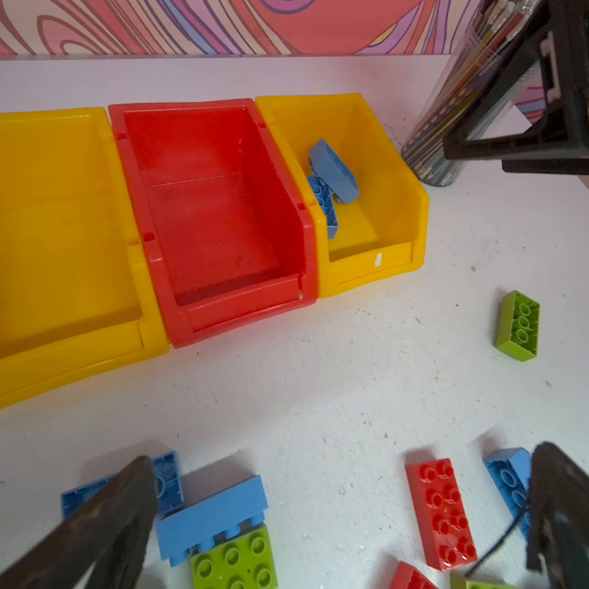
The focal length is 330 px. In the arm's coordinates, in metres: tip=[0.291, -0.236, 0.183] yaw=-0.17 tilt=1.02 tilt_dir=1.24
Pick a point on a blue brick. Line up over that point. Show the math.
Blue brick: at (190, 528)
Where the gripper would land: (255, 491)
Error right in the picture ≈ -0.036 m
Error up in the picture ≈ -0.018 m
Picture right, in the arm's axes = (cos(yaw), sin(yaw)) = (cos(-0.17), sin(-0.17)) = (0.986, -0.169)
Picture up, in the arm's axes = (-sin(yaw), cos(yaw)) = (0.169, 0.986)
Move = error right × picture right + error up × picture up = -0.036 × (0.986, -0.169) + (-0.018) × (0.169, 0.986) = (-0.039, -0.012) m
New position = tip + move = (0.291, -0.236) + (-0.039, -0.012) = (0.252, -0.248) m
Distance to move = √((-0.039)² + (-0.012)²) = 0.041 m
Lined up already (within 0.02 m)? 0.041 ≥ 0.02, so no
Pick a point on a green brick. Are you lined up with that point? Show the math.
Green brick: at (236, 565)
Where the gripper would land: (255, 491)
Error right in the picture ≈ -0.008 m
Error up in the picture ≈ -0.037 m
Picture right, in the arm's axes = (cos(yaw), sin(yaw)) = (cos(-0.17), sin(-0.17)) = (0.986, -0.169)
Picture up, in the arm's axes = (-sin(yaw), cos(yaw)) = (0.169, 0.986)
Move = error right × picture right + error up × picture up = -0.008 × (0.986, -0.169) + (-0.037) × (0.169, 0.986) = (-0.014, -0.035) m
New position = tip + move = (0.291, -0.236) + (-0.014, -0.035) = (0.277, -0.271) m
Distance to move = √((-0.014)² + (-0.035)²) = 0.038 m
Lined up (within 0.02 m)? 0.038 ≥ 0.02, so no
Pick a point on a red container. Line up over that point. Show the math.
Red container: at (223, 217)
Where the gripper would land: (255, 491)
Error right in the picture ≈ -0.050 m
Error up in the picture ≈ 0.222 m
Picture right, in the arm's axes = (cos(yaw), sin(yaw)) = (cos(-0.17), sin(-0.17)) = (0.986, -0.169)
Picture up, in the arm's axes = (-sin(yaw), cos(yaw)) = (0.169, 0.986)
Move = error right × picture right + error up × picture up = -0.050 × (0.986, -0.169) + 0.222 × (0.169, 0.986) = (-0.012, 0.227) m
New position = tip + move = (0.291, -0.236) + (-0.012, 0.227) = (0.279, -0.009) m
Distance to move = √((-0.012)² + 0.227²) = 0.227 m
Lined up already (within 0.02 m)? 0.227 ≥ 0.02, so no
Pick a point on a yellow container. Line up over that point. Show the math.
Yellow container: at (20, 307)
Where the gripper would land: (255, 491)
Error right in the picture ≈ -0.185 m
Error up in the picture ≈ 0.112 m
Picture right, in the arm's axes = (cos(yaw), sin(yaw)) = (cos(-0.17), sin(-0.17)) = (0.986, -0.169)
Picture up, in the arm's axes = (-sin(yaw), cos(yaw)) = (0.169, 0.986)
Move = error right × picture right + error up × picture up = -0.185 × (0.986, -0.169) + 0.112 × (0.169, 0.986) = (-0.163, 0.142) m
New position = tip + move = (0.291, -0.236) + (-0.163, 0.142) = (0.128, -0.094) m
Distance to move = √((-0.163)² + 0.142²) = 0.216 m
Lined up already (within 0.02 m)? 0.216 ≥ 0.02, so no
